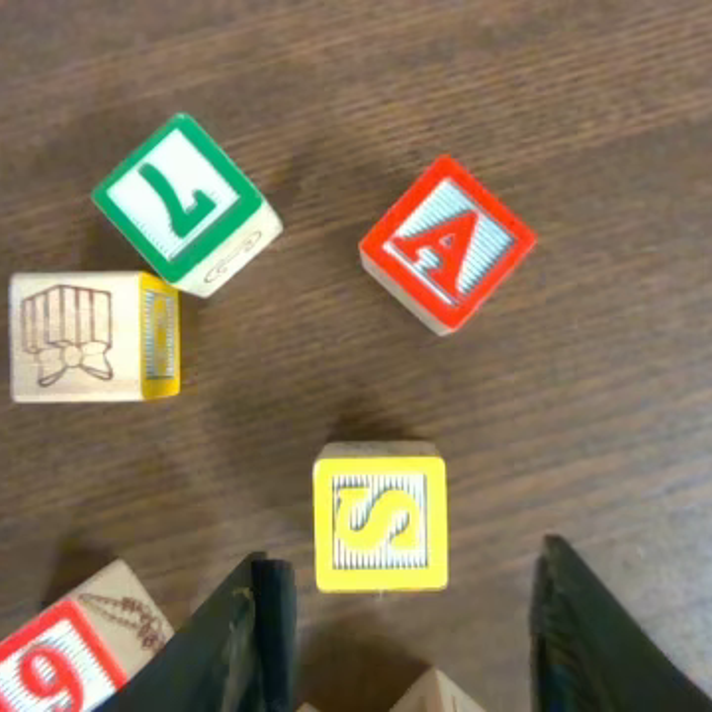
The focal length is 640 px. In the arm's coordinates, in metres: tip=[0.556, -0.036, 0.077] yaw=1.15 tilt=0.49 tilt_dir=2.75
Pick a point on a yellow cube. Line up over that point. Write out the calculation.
Yellow cube: pixel (380, 517)
Going straight down, the gripper lands at: (386, 511)
Offset right in the picture ≈ -0.001 m
Offset up in the picture ≈ -0.001 m
Picture right, in the arm's axes = (cos(yaw), sin(yaw)) = (cos(1.15), sin(1.15)) = (0.408, 0.913)
Picture up, in the arm's axes = (-sin(yaw), cos(yaw)) = (-0.913, 0.408)
Move = offset right * picture right + offset up * picture up = -0.001 * (0.408, 0.913) + (-0.001) * (-0.913, 0.408) = (0.001, -0.001) m
New position = tip + move = (0.556, -0.036) + (0.001, -0.001) = (0.557, -0.037) m
Distance to move = sqrt(0.001^2 + (-0.001)^2) = 0.001 m
Already lined up (within 0.02 m)? 0.001 < 0.02, so yes
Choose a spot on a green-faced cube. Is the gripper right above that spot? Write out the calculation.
Green-faced cube: pixel (178, 198)
Going straight down, the gripper lands at: (386, 511)
Offset right in the picture ≈ -0.049 m
Offset up in the picture ≈ 0.072 m
Picture right, in the arm's axes = (cos(yaw), sin(yaw)) = (cos(1.15), sin(1.15)) = (0.408, 0.913)
Picture up, in the arm's axes = (-sin(yaw), cos(yaw)) = (-0.913, 0.408)
Move = offset right * picture right + offset up * picture up = -0.049 * (0.408, 0.913) + 0.072 * (-0.913, 0.408) = (-0.086, -0.015) m
New position = tip + move = (0.556, -0.036) + (-0.086, -0.015) = (0.470, -0.051) m
Distance to move = sqrt((-0.086)^2 + (-0.015)^2) = 0.087 m
Lined up (within 0.02 m)? 0.087 >= 0.02, so no
